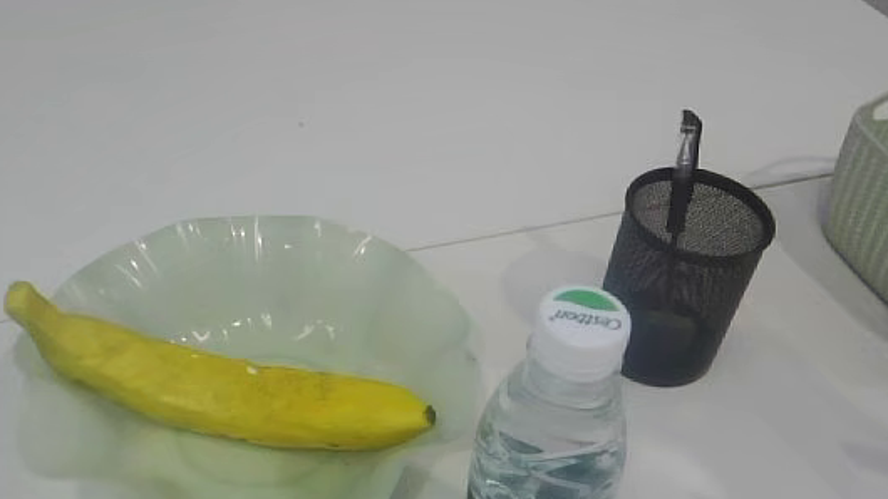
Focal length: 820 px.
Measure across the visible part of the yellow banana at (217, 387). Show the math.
Actual span ≈ 17.8 cm
Edge pixels: (30, 335), (408, 440)
Span in the image = √((408 − 30)² + (440 − 335)²) = 392 px
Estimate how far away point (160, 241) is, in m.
0.464
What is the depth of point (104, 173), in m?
0.585
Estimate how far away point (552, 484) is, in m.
0.300
